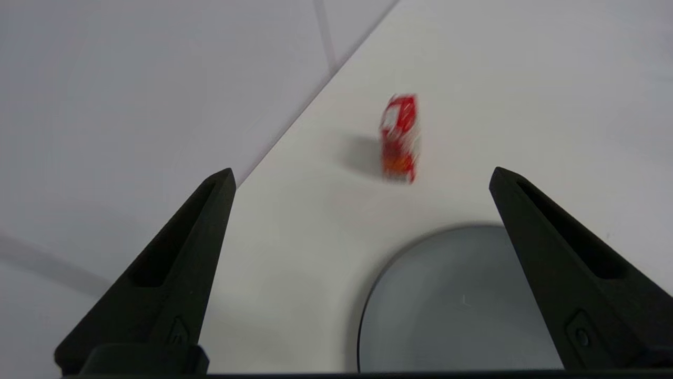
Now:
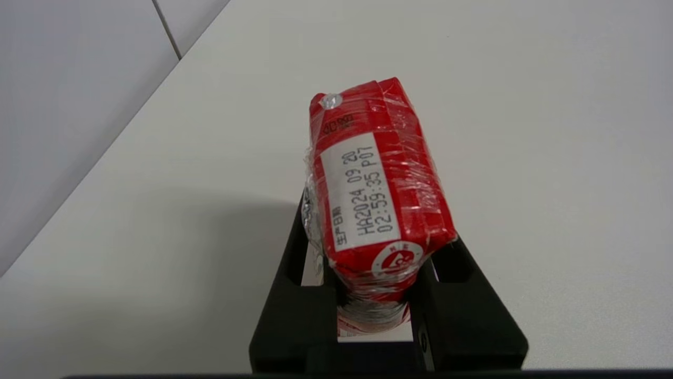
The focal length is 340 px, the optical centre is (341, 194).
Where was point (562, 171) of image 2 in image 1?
[496, 148]
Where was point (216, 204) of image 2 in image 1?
[335, 147]
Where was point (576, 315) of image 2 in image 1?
[472, 202]
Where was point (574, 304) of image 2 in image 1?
[473, 198]
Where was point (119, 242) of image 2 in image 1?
[297, 157]
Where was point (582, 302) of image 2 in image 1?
[477, 198]
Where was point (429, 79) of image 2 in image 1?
[446, 98]
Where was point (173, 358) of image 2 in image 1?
[314, 195]
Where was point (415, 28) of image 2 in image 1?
[449, 69]
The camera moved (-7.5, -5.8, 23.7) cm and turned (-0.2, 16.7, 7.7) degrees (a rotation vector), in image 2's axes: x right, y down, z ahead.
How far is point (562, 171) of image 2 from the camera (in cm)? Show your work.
In image 1: (496, 148)
Lens distortion: small
With the camera's turn undone = (496, 148) rotated by (0.2, -16.7, -7.7) degrees = (381, 138)
Shift in x = 381 - 562 = -181 px
Pixels from centre = 381 - 341 = 40 px
Depth = (focal length × move right - pixels from centre × move ahead) / shift = (340 × (-7.5) - 40 × 23.7) / (-181) = (-2550 - 948) / (-181) = -3498 / (-181) = 19.3 cm
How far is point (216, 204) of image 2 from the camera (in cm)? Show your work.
In image 1: (335, 147)
Lens distortion: small
With the camera's turn undone = (335, 147) rotated by (0.2, -16.7, -7.7) degrees = (226, 152)
Shift in y = 152 - 204 = -52 px
Pixels from centre = 152 - 194 = -42 px
Depth = (focal length × move down - pixels from centre × move ahead) / shift = (340 × (-5.8) - (-42) × 23.7) / (-52) = (-1972 - (-995.4)) / (-52) = -976.6 / (-52) = 18.8 cm
